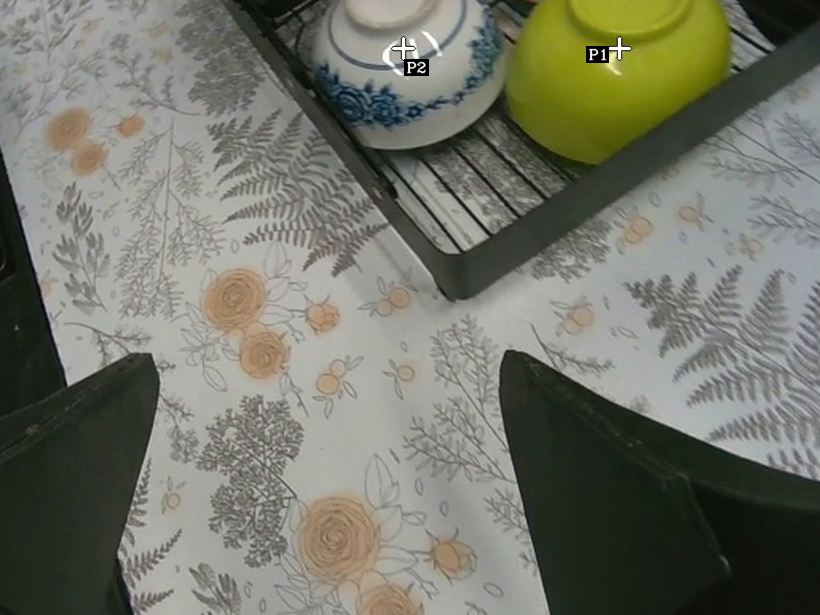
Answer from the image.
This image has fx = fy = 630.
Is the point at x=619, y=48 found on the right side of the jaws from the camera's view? yes
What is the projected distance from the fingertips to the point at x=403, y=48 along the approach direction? The gripper's remaining advance to be level with the point at x=403, y=48 is 22.0 centimetres.
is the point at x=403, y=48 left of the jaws no
